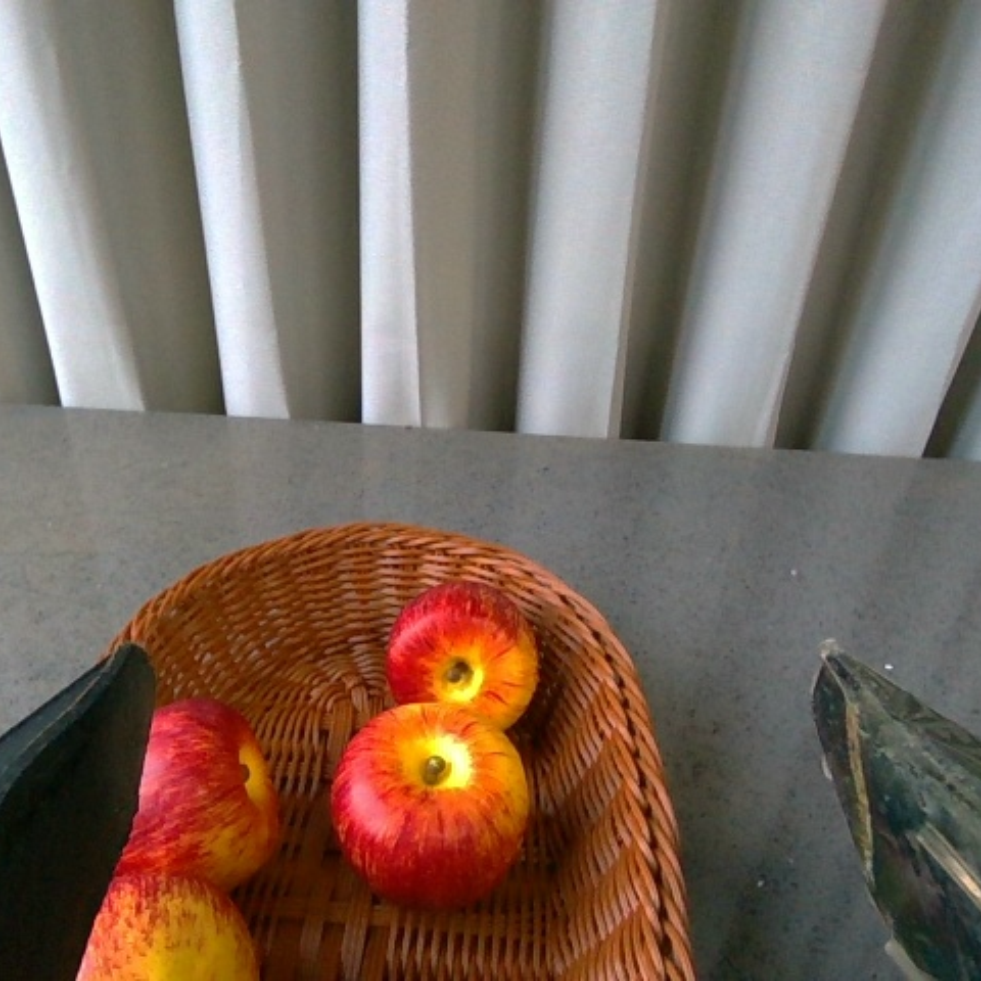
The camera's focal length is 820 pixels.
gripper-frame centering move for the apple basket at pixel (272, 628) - 7.5cm left, 19.9cm down
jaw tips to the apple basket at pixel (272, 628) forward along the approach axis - 25.8cm
